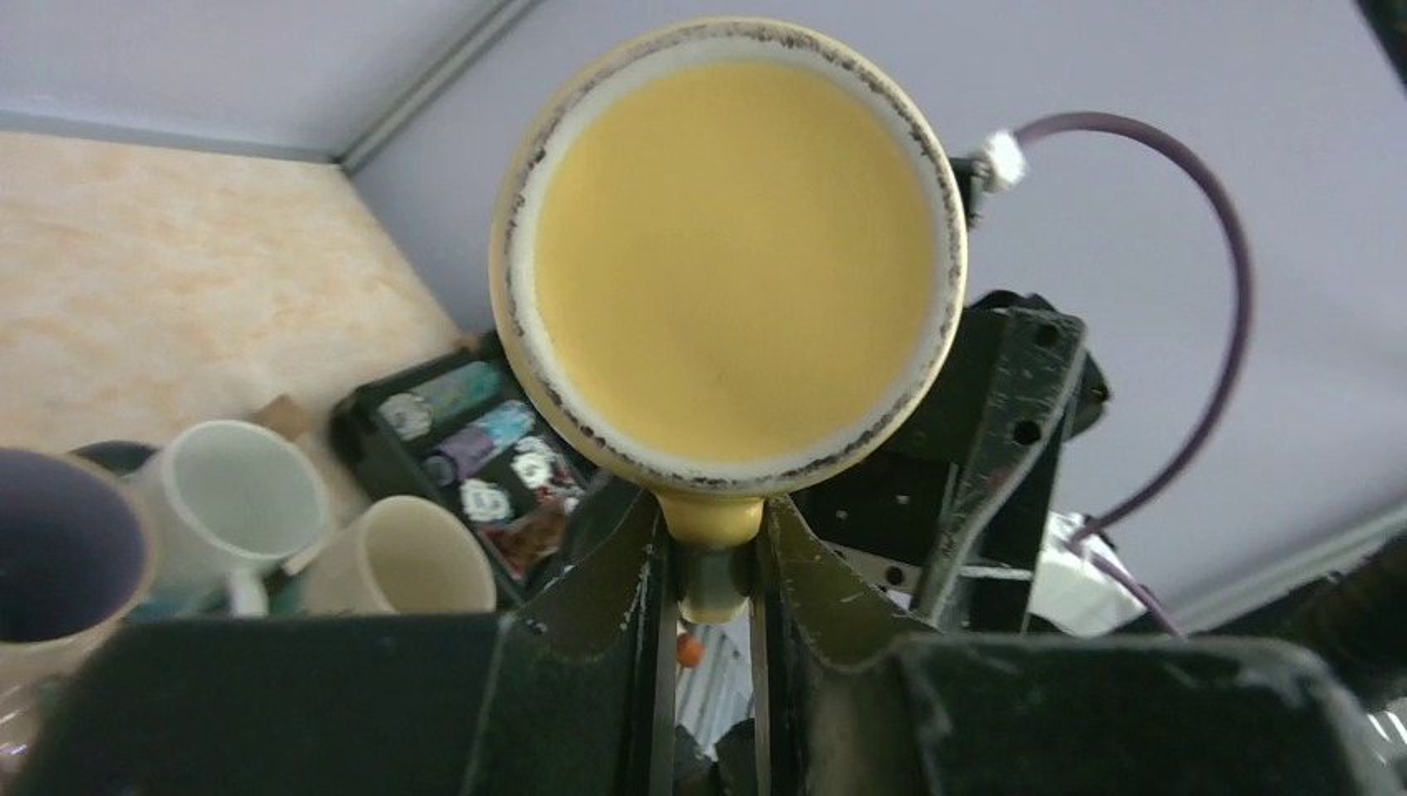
I need the width of the large cream mug located at <710, 490>. Roughly is fine.
Approximately 6 centimeters.

